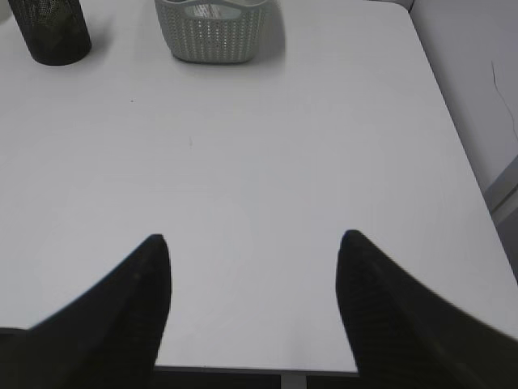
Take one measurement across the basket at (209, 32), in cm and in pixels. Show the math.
Real size: about 12.7 cm
Edge pixels: (162, 31), (261, 31)
Size in the image = 261 - 162 = 99 px
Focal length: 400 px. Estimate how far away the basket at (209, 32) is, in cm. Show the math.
Depth = focal length * real size / size in the image = 400 * 12.7 / 99 = 51.3 cm
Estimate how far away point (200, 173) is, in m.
0.43
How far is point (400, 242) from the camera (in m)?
0.39
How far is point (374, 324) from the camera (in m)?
0.09
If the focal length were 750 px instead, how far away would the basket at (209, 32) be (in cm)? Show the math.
Depth = focal length * real size / size in the image = 750 * 12.7 / 99 = 96.2 cm
